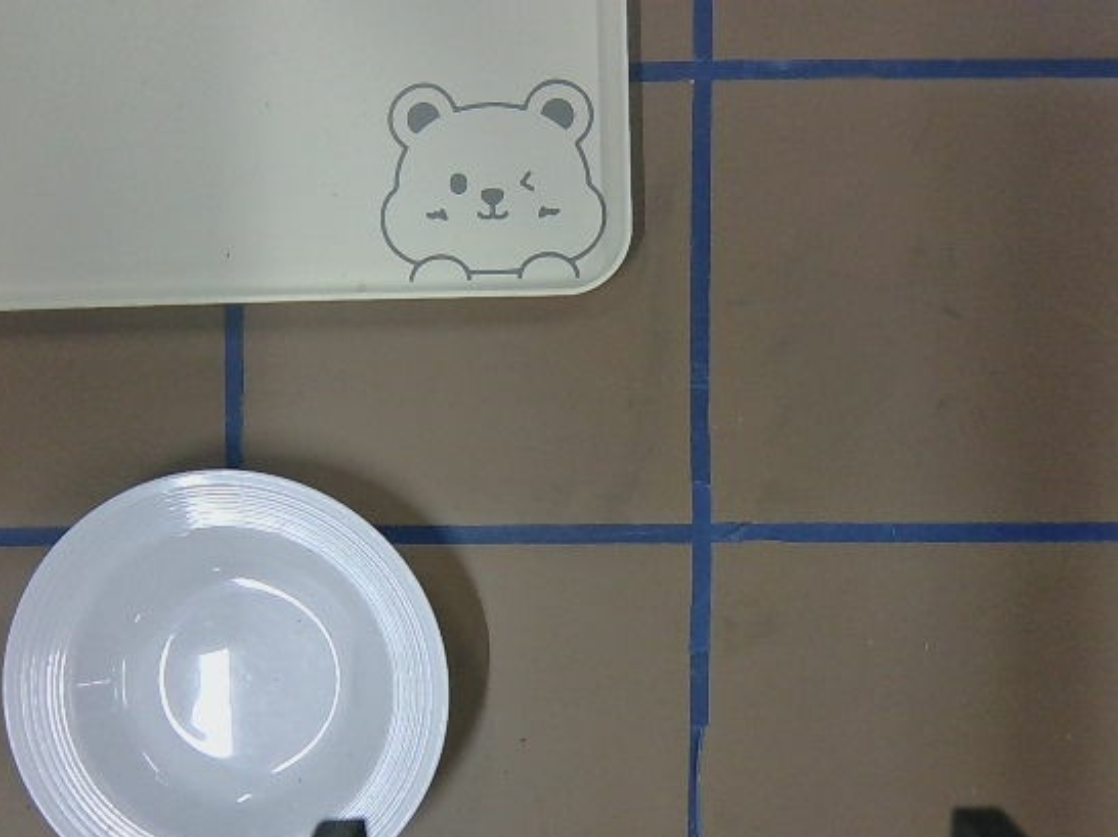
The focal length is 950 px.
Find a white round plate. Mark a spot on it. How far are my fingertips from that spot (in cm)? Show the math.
Where the fingertips would meet: pixel (653, 833), depth ≈ 16.0 cm
White round plate: pixel (70, 676), depth ≈ 48.2 cm
Ahead = object depth − fingertip depth = 48.2 − 16.0 = 32.2 cm
Right of the fingertips ≈ -27.2 cm
Down from the fingertips ≈ 3.6 cm
Straight-line distance = √(ahead² + right² + down²) = √(32.2² + (-27.2)² + 3.6²) = 42.3 cm
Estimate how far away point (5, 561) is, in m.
0.506
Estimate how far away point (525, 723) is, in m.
0.506
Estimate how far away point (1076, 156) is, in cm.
48.9
